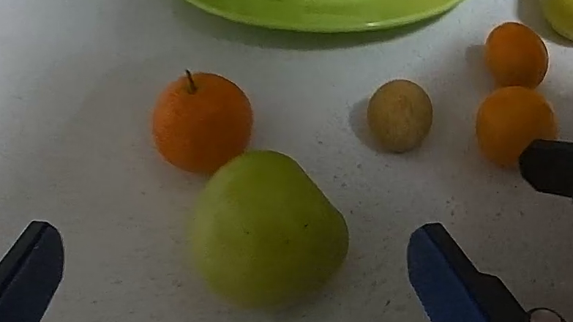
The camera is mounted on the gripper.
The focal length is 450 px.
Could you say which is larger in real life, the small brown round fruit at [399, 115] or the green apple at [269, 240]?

green apple

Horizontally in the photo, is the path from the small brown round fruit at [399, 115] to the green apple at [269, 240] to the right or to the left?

left

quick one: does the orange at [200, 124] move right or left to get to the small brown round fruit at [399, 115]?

right

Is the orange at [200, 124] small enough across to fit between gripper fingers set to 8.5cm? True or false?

true

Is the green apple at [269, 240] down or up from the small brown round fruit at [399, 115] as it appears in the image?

down

